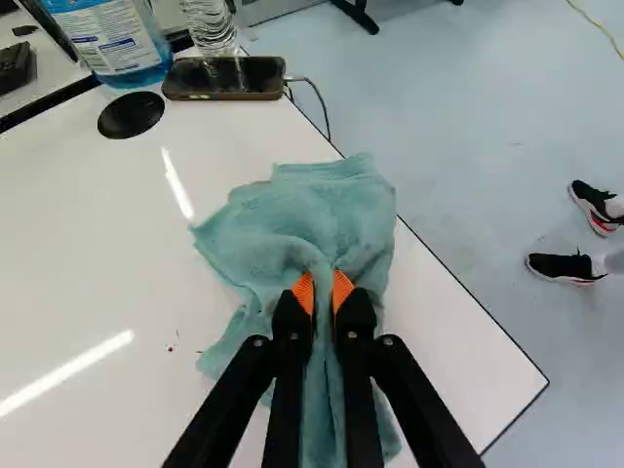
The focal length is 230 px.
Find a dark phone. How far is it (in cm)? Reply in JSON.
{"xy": [224, 78], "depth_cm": 31.7}
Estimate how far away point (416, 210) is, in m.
1.158
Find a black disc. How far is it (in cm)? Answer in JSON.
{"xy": [131, 114], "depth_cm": 30.5}
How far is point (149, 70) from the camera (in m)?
0.312
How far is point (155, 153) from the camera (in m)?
0.281
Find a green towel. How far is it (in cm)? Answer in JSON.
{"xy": [336, 210], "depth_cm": 17.5}
